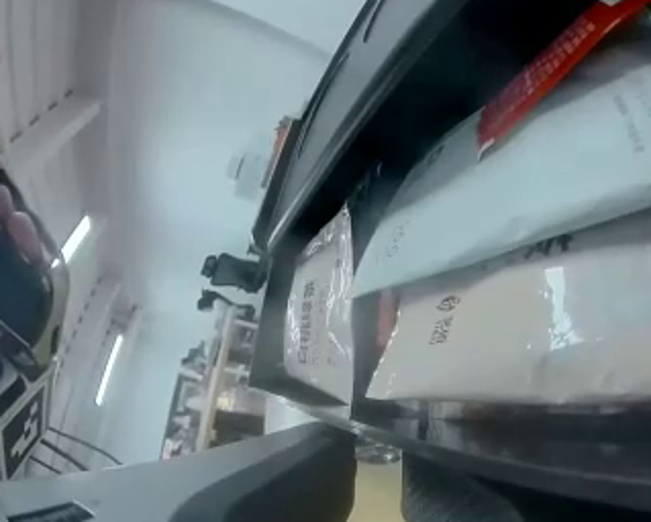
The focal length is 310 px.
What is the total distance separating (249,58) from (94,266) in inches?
240.37

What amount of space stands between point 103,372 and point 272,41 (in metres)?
8.506

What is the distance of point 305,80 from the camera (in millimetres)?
4229

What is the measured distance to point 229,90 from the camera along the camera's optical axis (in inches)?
172.58

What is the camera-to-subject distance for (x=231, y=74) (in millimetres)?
4192

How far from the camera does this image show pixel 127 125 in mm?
4764

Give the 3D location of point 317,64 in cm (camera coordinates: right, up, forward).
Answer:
(-19.2, 281.2, 403.8)

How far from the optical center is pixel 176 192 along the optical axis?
5891mm

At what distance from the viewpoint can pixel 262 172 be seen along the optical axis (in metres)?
3.640

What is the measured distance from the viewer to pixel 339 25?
339.5 cm

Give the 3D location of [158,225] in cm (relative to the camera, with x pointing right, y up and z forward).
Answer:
(-367.2, 78.0, 653.0)

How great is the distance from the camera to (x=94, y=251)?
6.634 metres

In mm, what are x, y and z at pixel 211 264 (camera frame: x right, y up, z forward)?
(-2686, -65, 7212)

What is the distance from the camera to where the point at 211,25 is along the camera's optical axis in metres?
3.638
